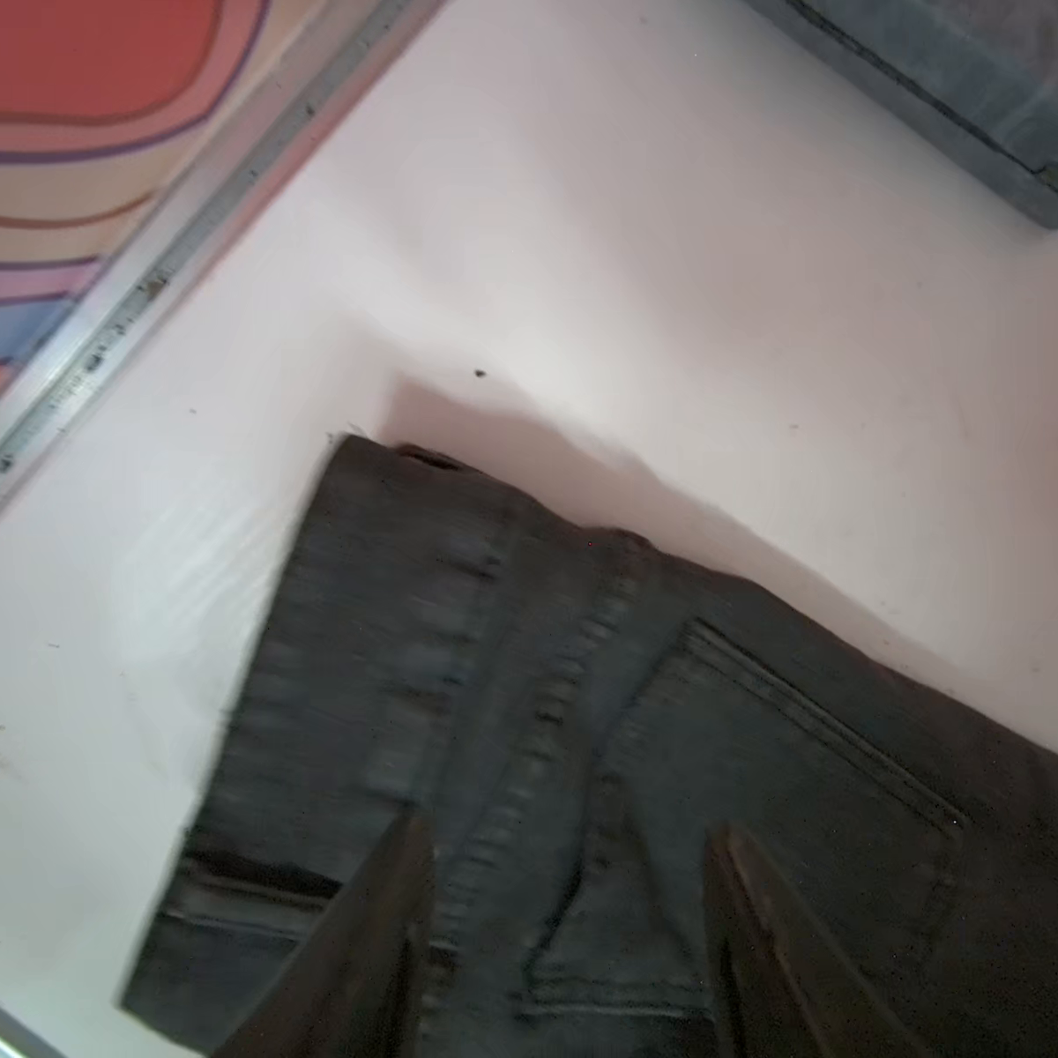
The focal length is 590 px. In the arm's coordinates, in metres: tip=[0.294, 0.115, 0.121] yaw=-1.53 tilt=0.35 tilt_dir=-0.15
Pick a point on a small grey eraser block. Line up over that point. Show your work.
Small grey eraser block: at (999, 91)
Spot straight below the gripper: (544, 664)
Offset right in the image ≈ 0.126 m
Offset up in the image ≈ 0.150 m
Image right, in the arm's axes = (cos(yaw), sin(yaw)) = (cos(-1.53), sin(-1.53)) = (0.041, -0.999)
Image up, in the arm's axes = (-sin(yaw), cos(yaw)) = (0.999, 0.041)
Move = offset right × image right + offset up × image up = 0.126 × (0.041, -0.999) + 0.150 × (0.999, 0.041) = (0.155, -0.120) m
Target = tip + move = (0.294, 0.115) + (0.155, -0.120) = (0.449, -0.005) m
Length of the move = √(0.155² + (-0.120)²) = 0.196 m
Lined up already (within 0.02 m)? 0.196 ≥ 0.02, so no
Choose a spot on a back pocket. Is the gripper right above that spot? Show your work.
Back pocket: at (770, 732)
Spot straight below the gripper: (544, 664)
Offset right in the image ≈ 0.073 m
Offset up in the image ≈ -0.026 m
Image right, in the arm's axes = (cos(yaw), sin(yaw)) = (cos(-1.53), sin(-1.53)) = (0.041, -0.999)
Image up, in the arm's axes = (-sin(yaw), cos(yaw)) = (0.999, 0.041)
Move = offset right × image right + offset up × image up = 0.073 × (0.041, -0.999) + (-0.026) × (0.999, 0.041) = (-0.023, -0.074) m
Target = tip + move = (0.294, 0.115) + (-0.023, -0.074) = (0.271, 0.041) m
Length of the move = √((-0.023)² + (-0.074)²) = 0.077 m
Lined up (within 0.02 m)? 0.077 ≥ 0.02, so no
